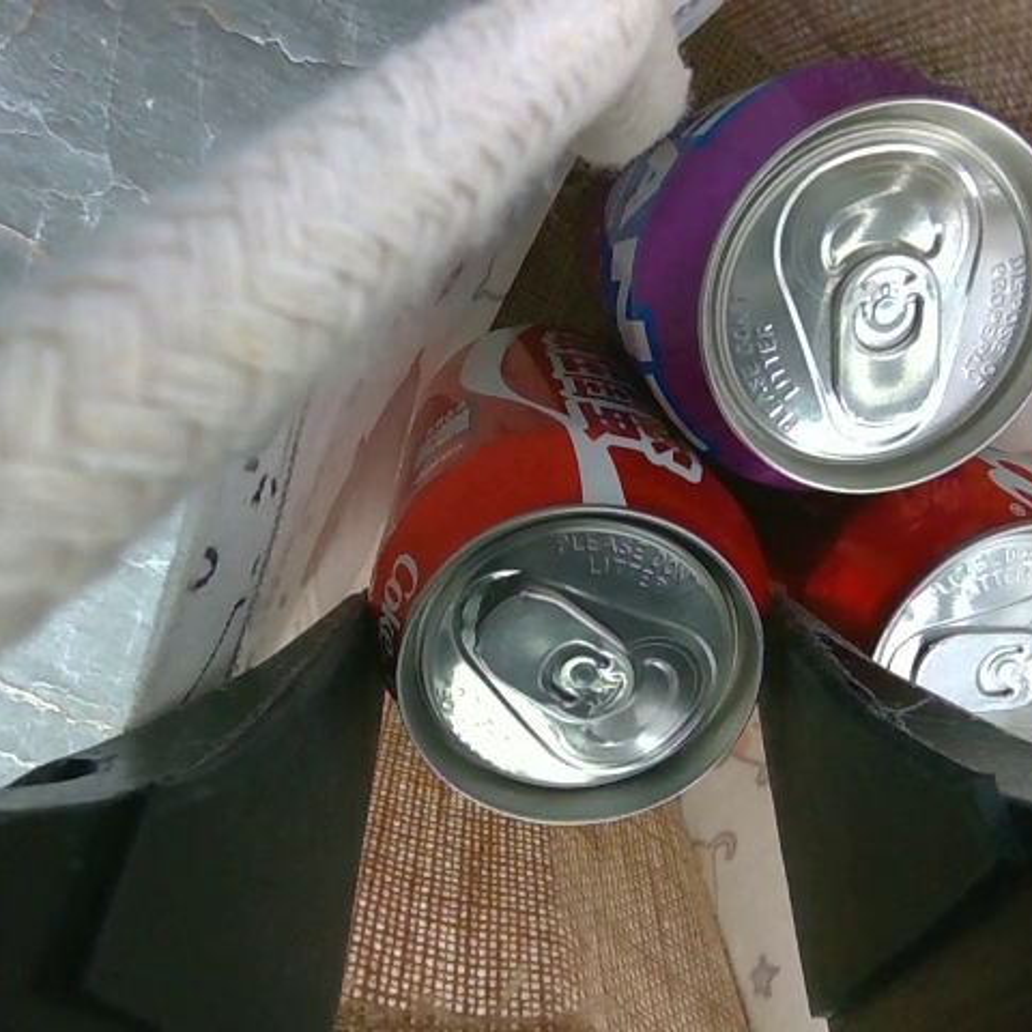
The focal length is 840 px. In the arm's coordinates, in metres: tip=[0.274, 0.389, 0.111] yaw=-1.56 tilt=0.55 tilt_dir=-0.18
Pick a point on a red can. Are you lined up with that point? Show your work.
Red can: pixel (570, 579)
Going straight down, the gripper lands at: (571, 613)
Gap right in the image ≈ -0.003 m
Gap up in the image ≈ 0.020 m
Image right, in the arm's axes = (cos(yaw), sin(yaw)) = (cos(-1.56), sin(-1.56)) = (0.011, -1.000)
Image up, in the arm's axes = (-sin(yaw), cos(yaw)) = (1.000, 0.011)
Move = gap right × image right + gap up × image up = -0.003 × (0.011, -1.000) + 0.020 × (1.000, 0.011) = (0.020, 0.003) m
Target = tip + move = (0.274, 0.389) + (0.020, 0.003) = (0.294, 0.392) m
Length of the move = √(0.020² + 0.003²) = 0.02022 m
Lined up (within 0.02 m)? 0.02022 ≥ 0.02, so no
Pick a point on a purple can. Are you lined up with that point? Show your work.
Purple can: pixel (837, 263)
Going straight down, the gripper lands at: (571, 613)
Gap right in the image ≈ 0.035 m
Gap up in the image ≈ 0.061 m
Image right, in the arm's axes = (cos(yaw), sin(yaw)) = (cos(-1.56), sin(-1.56)) = (0.011, -1.000)
Image up, in the arm's axes = (-sin(yaw), cos(yaw)) = (1.000, 0.011)
Move = gap right × image right + gap up × image up = 0.035 × (0.011, -1.000) + 0.061 × (1.000, 0.011) = (0.061, -0.034) m
Target = tip + move = (0.274, 0.389) + (0.061, -0.034) = (0.335, 0.355) m
Length of the move = √(0.061² + (-0.034)²) = 0.070 m
Lined up (within 0.02 m)? 0.070 ≥ 0.02, so no
